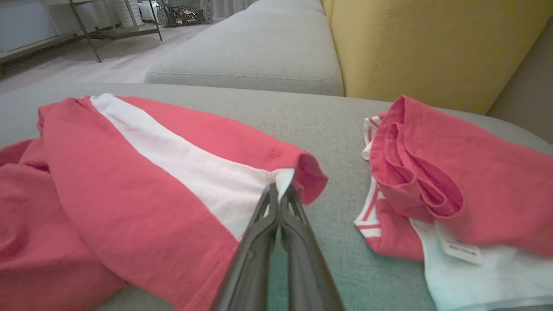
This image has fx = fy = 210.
The distance from the point at column 244, row 140 to the held hem at column 449, row 186 is 14cm.
The garment at column 130, row 189 lies at a distance from the point at column 300, row 122 of about 21cm.
In this image, the depth of the garment at column 130, row 189 is roughly 12cm.
The point at column 300, row 122 is at a depth of 28cm.
